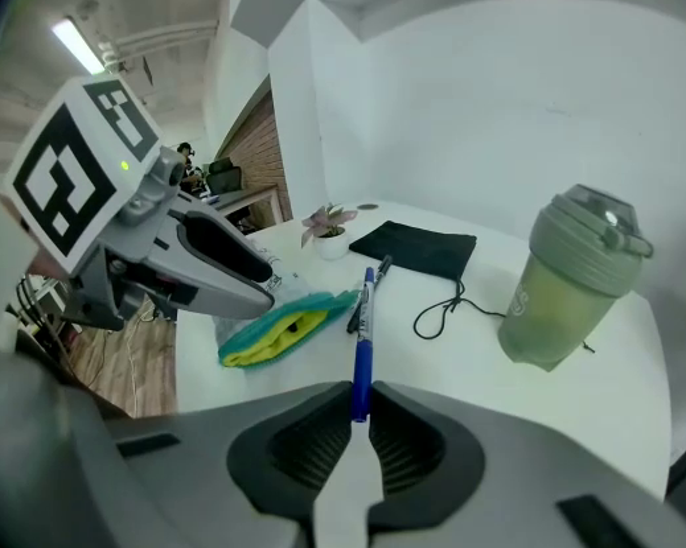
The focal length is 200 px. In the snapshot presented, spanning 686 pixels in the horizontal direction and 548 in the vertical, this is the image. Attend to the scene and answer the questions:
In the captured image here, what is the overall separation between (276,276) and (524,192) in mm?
510

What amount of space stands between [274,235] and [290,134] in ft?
1.804

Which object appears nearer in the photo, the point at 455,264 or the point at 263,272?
the point at 263,272

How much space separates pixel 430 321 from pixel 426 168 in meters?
0.491

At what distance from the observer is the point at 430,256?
295 mm

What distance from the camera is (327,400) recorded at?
0.083 meters

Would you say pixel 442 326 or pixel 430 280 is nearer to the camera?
pixel 442 326

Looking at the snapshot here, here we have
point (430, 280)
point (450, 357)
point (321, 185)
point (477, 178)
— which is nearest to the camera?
point (450, 357)

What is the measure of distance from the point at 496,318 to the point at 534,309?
0.079 m

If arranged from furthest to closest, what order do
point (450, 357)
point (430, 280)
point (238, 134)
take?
point (238, 134) → point (430, 280) → point (450, 357)

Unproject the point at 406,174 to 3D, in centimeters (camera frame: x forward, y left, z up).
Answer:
(57.1, -19.3, 31.4)

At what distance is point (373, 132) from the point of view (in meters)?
0.609

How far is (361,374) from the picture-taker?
0.374 ft

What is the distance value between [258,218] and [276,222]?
3.125 feet

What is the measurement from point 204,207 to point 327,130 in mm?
576

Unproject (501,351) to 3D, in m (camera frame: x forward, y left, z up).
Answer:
(0.149, -0.152, -0.075)

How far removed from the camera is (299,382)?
16.0 cm

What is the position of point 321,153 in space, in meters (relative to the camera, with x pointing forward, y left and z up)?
(0.604, 0.075, 0.393)

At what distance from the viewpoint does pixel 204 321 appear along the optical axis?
24.0 cm

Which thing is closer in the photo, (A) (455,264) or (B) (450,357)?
(B) (450,357)

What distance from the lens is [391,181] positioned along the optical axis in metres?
0.632

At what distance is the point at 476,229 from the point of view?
388mm

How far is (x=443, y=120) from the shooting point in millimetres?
406
